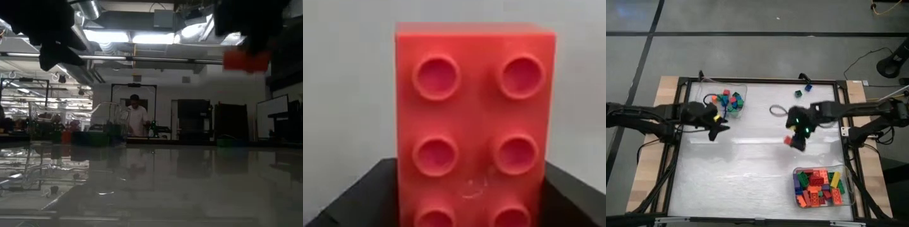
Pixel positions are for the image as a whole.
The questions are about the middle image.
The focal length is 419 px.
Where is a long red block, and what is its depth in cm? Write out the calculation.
Position in the image: (475, 160)
Edge pixels: (398, 164), (543, 164)
Size in the image = 543 − 398 = 145 px
True size ≈ 3.0 cm
Depth = focal length × true size / size in the image = 419 × 3.0 / 145 = 8.7 cm
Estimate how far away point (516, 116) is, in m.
0.084
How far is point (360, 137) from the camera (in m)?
0.297
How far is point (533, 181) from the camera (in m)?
0.087
